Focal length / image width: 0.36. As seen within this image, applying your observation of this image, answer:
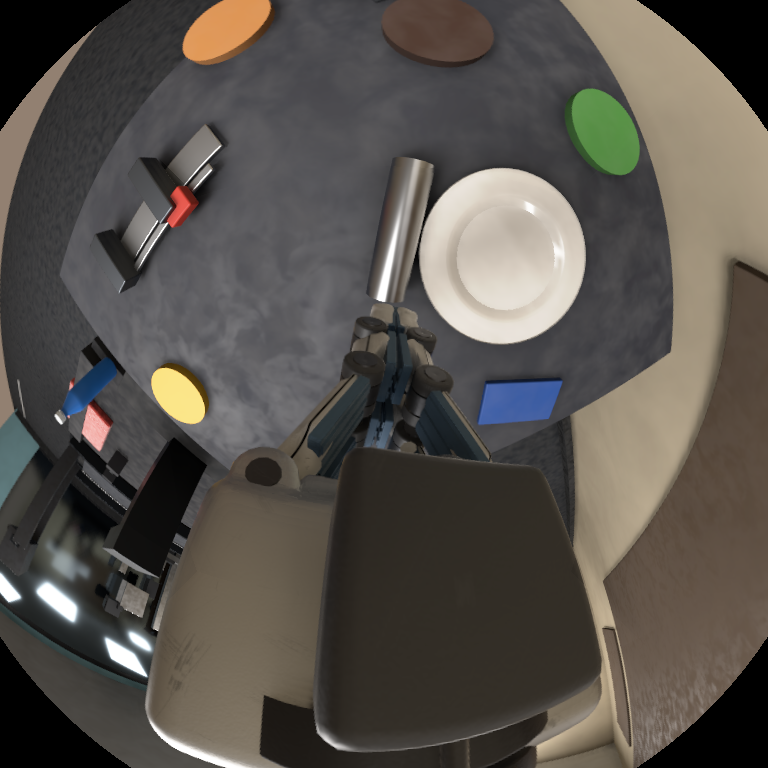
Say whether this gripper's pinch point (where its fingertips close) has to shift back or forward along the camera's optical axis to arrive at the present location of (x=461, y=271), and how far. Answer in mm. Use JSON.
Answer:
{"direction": "forward", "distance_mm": 65}

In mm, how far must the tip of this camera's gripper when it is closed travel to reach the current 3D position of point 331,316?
117

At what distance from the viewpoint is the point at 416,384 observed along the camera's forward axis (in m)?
0.096

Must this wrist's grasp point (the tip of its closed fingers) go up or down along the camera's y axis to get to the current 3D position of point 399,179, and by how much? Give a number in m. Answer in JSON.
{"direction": "up", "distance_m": 0.125}

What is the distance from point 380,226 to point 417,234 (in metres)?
0.028

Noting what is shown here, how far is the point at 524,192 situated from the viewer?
0.165 meters

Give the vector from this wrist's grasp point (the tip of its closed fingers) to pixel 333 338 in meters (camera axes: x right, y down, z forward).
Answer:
(-0.049, -0.029, 0.108)

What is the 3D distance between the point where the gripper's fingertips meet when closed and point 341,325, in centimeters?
11.5

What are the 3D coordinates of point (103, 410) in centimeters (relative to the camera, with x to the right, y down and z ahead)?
(-100.7, 9.5, 62.6)

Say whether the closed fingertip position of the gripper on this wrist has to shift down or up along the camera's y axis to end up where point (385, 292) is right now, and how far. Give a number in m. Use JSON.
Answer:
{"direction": "up", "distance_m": 0.054}

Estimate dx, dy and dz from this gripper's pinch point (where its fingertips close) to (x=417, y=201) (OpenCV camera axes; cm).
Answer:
(2.2, -11.2, 1.3)

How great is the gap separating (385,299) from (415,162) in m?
0.105

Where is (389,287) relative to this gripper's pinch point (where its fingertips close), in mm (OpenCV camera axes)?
(3, -58, 49)

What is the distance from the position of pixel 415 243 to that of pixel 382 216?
3.2cm

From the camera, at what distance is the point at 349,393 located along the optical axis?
3.14 inches

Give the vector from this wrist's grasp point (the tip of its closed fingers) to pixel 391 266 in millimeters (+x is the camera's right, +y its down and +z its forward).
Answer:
(5, -71, 39)

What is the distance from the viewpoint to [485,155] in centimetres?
15.8

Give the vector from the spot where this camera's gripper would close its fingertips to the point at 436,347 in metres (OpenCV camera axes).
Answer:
(0.050, -0.021, 0.113)

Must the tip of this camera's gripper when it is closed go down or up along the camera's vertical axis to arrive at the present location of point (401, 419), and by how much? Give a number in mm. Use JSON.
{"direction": "down", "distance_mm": 30}

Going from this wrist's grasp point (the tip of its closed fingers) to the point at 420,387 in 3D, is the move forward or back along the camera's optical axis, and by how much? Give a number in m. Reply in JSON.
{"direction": "back", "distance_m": 0.055}
